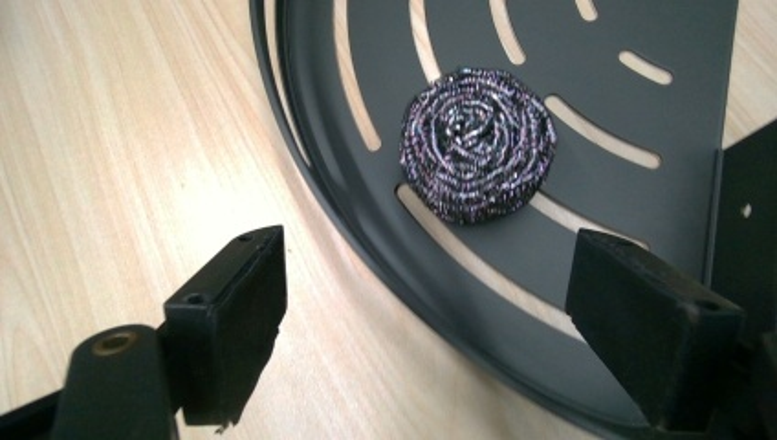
Estimate the coiled steel-wool scourer's real width, not how big it looks in the image. Around 55 millimetres.
Tell me which of the dark quarter-round slotted tray and the coiled steel-wool scourer is more distant from the lens. The dark quarter-round slotted tray.
